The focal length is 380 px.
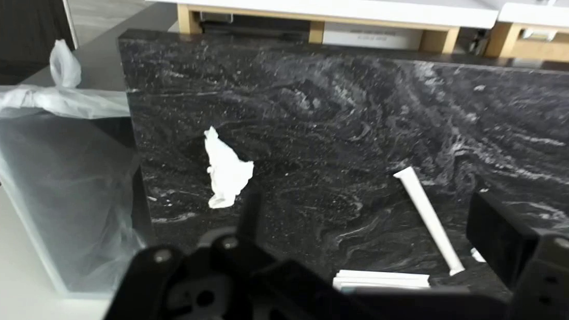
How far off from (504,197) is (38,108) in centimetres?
72.4

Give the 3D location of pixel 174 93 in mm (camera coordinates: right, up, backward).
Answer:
(-128, 78, -446)

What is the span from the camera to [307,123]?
0.467 m

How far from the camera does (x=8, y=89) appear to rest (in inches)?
22.13

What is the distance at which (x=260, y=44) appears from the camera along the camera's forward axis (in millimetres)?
425

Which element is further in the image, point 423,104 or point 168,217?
point 168,217

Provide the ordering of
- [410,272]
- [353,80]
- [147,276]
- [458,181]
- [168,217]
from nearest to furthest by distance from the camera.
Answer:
[147,276] < [353,80] < [458,181] < [168,217] < [410,272]

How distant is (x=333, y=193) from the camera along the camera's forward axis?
53.1 cm

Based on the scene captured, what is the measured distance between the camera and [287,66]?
1.393ft

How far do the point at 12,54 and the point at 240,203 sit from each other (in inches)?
50.30

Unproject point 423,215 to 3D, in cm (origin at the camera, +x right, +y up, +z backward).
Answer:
(20.0, -8.0, -54.2)

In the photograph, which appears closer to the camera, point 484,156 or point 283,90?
point 283,90

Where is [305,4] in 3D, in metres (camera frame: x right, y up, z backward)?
(0.024, 0.176, -0.430)

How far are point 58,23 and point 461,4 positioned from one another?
1.304 m

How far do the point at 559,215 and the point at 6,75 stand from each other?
1693 millimetres

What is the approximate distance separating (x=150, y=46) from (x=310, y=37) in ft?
0.600

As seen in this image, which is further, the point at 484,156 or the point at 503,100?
the point at 484,156

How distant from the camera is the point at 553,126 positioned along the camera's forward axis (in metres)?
0.462

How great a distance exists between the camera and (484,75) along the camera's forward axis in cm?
42.5

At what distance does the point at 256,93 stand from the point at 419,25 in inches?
8.04

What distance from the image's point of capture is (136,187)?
3.111 ft

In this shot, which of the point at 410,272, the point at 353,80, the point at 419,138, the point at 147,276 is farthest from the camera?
the point at 410,272

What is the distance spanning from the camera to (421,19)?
432 millimetres
